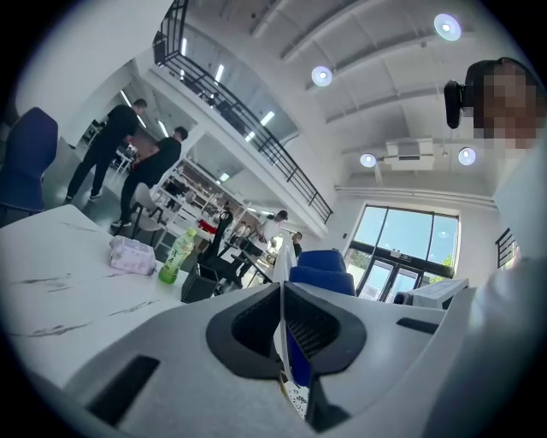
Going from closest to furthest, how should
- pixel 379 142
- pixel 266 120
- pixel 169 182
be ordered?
pixel 169 182
pixel 379 142
pixel 266 120

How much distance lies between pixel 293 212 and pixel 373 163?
3.116 m

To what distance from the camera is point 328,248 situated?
14.749 ft

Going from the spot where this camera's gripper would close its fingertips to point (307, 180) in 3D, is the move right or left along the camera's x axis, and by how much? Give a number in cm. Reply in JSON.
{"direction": "right", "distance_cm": 100.8}

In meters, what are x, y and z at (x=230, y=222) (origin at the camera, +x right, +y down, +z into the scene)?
(-0.582, 0.052, 1.549)

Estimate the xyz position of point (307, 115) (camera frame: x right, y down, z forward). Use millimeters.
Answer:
(1050, -3644, 3776)

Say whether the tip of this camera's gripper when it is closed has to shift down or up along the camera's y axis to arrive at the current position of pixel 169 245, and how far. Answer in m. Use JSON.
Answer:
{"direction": "down", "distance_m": 0.425}

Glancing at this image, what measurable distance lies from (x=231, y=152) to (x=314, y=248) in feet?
14.076

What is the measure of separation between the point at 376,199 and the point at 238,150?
4.933 meters

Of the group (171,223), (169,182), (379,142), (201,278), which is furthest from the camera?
(379,142)

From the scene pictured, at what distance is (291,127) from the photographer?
4.561 m

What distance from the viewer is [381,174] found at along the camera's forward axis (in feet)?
13.766

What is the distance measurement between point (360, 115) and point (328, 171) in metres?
2.440

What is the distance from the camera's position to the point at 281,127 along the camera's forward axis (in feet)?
15.958

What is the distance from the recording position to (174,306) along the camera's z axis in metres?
0.276

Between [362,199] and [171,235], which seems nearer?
[171,235]

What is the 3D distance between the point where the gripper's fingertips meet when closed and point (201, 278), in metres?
0.359

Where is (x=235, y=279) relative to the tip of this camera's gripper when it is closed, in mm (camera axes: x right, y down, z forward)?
(-542, 722, 1413)

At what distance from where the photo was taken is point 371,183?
4485 millimetres

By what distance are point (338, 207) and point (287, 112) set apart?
162.84 inches

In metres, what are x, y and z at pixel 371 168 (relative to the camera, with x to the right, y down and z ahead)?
(3.946, -2.127, 4.539)

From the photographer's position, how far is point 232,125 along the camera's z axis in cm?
289.2

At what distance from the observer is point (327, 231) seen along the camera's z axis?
4.898 meters

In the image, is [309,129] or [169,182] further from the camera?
[309,129]

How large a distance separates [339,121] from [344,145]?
102.6cm

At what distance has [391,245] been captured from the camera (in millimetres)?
3263

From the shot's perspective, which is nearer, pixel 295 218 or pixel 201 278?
pixel 201 278
